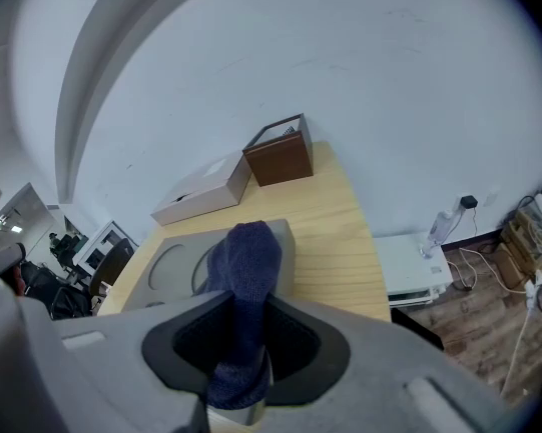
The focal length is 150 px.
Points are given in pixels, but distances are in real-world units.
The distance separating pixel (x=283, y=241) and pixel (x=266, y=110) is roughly 417 mm.
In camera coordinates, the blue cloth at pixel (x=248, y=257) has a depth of 101 mm.
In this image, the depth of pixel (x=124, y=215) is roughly 942 mm.
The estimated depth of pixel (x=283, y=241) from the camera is 154 mm.
